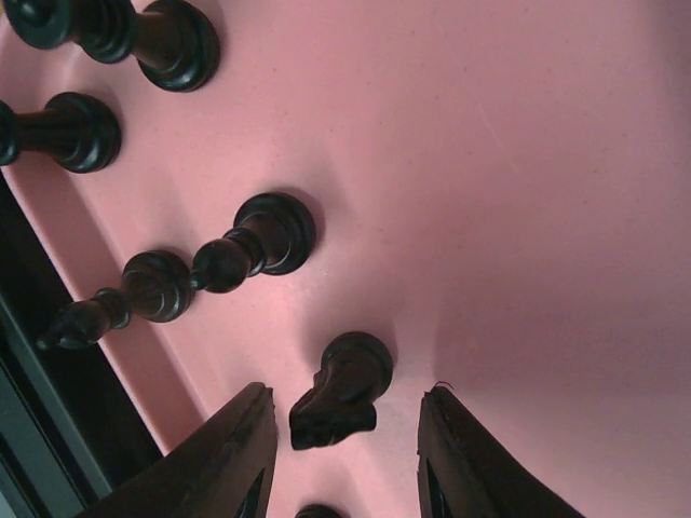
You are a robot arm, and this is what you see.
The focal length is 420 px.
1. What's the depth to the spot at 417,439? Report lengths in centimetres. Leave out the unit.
10.8
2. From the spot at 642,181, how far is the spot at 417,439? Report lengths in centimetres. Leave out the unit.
7.8
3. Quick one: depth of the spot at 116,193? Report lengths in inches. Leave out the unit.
4.4
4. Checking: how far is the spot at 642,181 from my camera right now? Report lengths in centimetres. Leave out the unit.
8.1
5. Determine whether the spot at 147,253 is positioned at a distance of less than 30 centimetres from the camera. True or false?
True.
